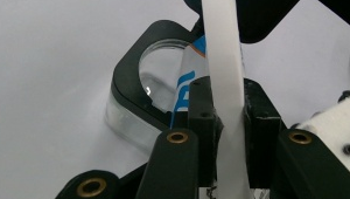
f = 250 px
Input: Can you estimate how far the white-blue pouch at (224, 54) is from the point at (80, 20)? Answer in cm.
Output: That's roughly 21 cm.
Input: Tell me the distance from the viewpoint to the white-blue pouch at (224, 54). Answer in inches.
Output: Close to 4 in.
